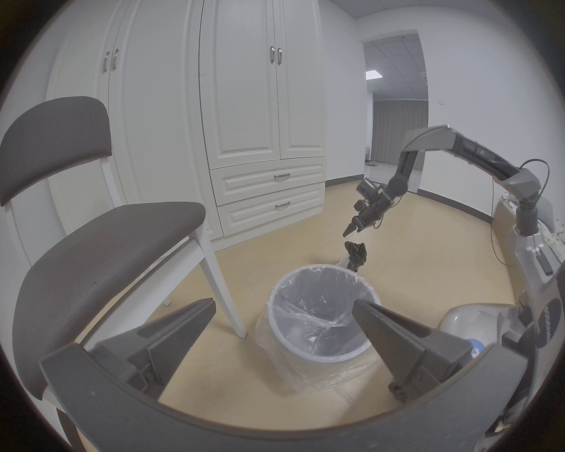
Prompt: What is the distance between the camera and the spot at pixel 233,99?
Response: approximately 22 inches

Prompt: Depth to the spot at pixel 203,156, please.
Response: approximately 24 inches

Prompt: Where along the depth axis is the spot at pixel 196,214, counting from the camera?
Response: approximately 8 inches

